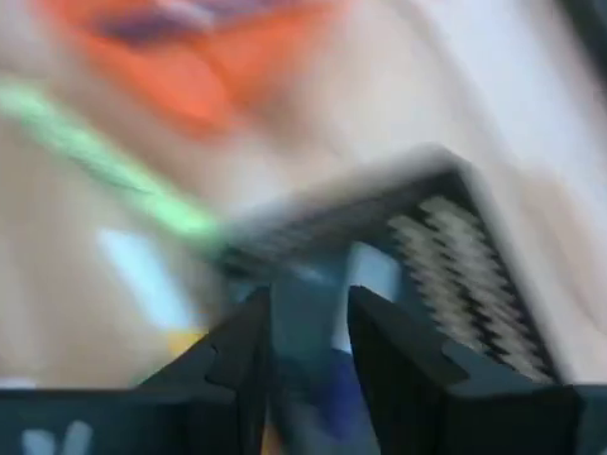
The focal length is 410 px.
The camera's distance to the spot at (x=239, y=406) comes out to 5.9 cm.
The estimated distance from the spot at (x=173, y=177) to the spot at (x=239, y=406) is 15.4 cm.
The spot at (x=76, y=134) is at a depth of 18.8 cm.
The spot at (x=490, y=245) has a depth from the camera of 21.0 cm.
A straight line from the spot at (x=311, y=37) to the spot at (x=473, y=259) would be 14.7 cm long.
The spot at (x=490, y=245) lies at a distance from the spot at (x=76, y=134) of about 20.8 cm.
